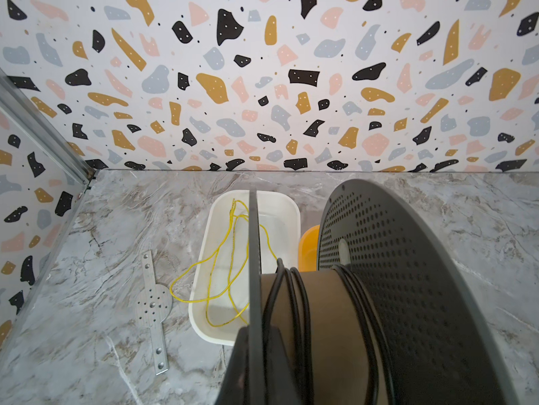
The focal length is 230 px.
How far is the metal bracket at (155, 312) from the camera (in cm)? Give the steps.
True span: about 5.9 cm
Endpoints: (135, 312), (169, 312)
Span in the image = 169 - 135 = 34 px
Depth = focal length * true span / span in the image = 230 * 5.9 / 34 = 39.9 cm
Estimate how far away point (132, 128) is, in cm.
47.5
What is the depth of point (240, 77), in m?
0.389
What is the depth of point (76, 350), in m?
0.365
